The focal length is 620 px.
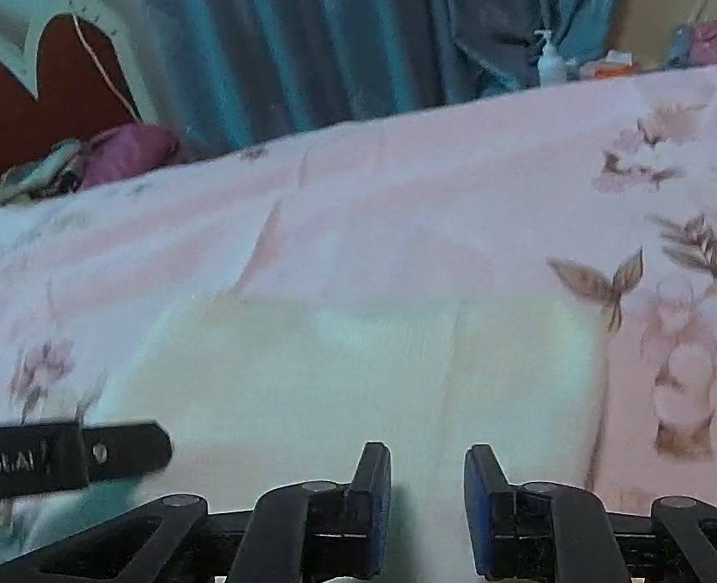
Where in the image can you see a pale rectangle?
(343,384)

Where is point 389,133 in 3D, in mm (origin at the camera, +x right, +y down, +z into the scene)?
(22, -117, 457)

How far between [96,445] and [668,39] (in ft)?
5.054

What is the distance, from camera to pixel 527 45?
4.557ft

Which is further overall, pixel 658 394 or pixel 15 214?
pixel 15 214

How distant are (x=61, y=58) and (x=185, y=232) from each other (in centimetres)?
156.2

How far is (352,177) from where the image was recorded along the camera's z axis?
0.423 meters

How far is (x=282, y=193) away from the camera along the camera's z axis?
1.424ft

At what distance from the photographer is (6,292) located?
0.451 m

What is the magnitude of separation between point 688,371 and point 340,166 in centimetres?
28.4

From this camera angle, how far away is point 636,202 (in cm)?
32.1

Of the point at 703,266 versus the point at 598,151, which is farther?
the point at 598,151

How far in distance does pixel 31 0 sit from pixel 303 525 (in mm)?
1984

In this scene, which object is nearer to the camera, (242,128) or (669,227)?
(669,227)

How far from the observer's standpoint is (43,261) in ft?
1.551

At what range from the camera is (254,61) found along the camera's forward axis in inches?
60.20

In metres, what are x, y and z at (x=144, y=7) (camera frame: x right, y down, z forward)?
(-0.584, -0.754, 1.492)

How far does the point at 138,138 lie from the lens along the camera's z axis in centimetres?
165.5
